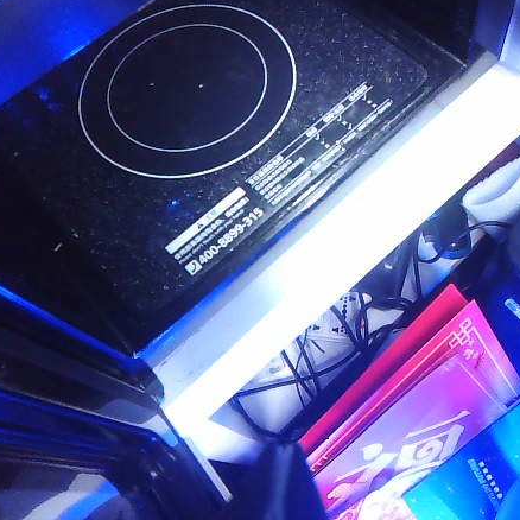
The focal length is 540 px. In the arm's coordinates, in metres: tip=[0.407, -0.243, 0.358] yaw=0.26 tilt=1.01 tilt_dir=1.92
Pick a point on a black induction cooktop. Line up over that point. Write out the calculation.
Black induction cooktop: at (127, 182)
Spot straight below the gripper: (368, 505)
Gap right in the picture: about -0.158 m
Gap up in the picture: about 0.191 m
Picture right, in the arm's axes = (cos(yaw), sin(yaw)) = (cos(0.26), sin(0.26)) = (0.966, 0.257)
Picture up, in the arm's axes = (-sin(yaw), cos(yaw)) = (-0.257, 0.966)
Move = gap right * picture right + gap up * picture up = -0.158 * (0.966, 0.257) + 0.191 * (-0.257, 0.966) = (-0.202, 0.144) m
Target = tip + move = (0.407, -0.243) + (-0.202, 0.144) = (0.205, -0.099) m
Distance to move = sqrt((-0.202)^2 + 0.144^2) = 0.248 m
Lined up already (within 0.02 m)? 0.248 >= 0.02, so no
